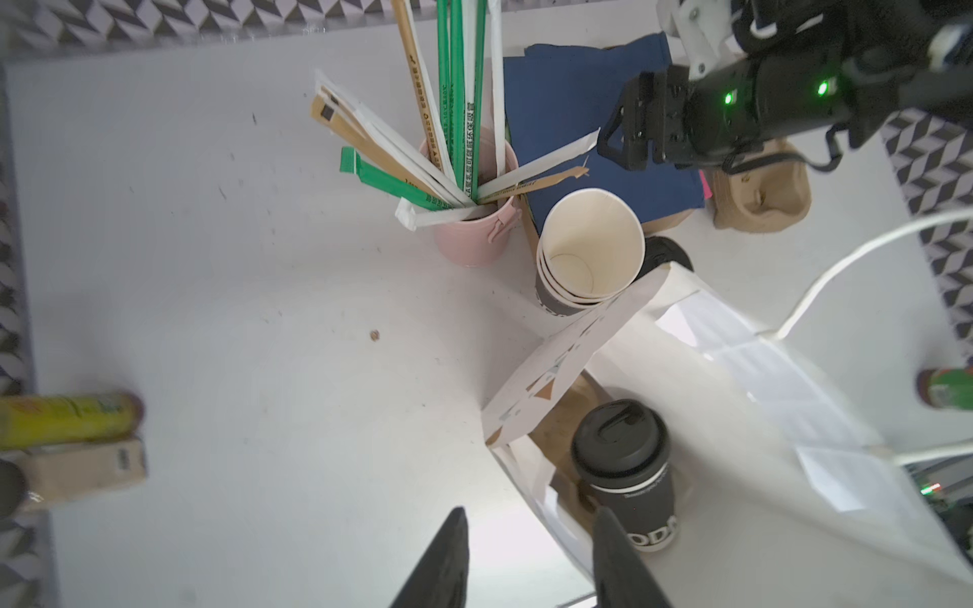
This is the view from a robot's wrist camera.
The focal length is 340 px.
jaw tips to the pink cup forward along the gripper's pointing direction	11.4 inches.
lateral correction for the pink cup	Left.
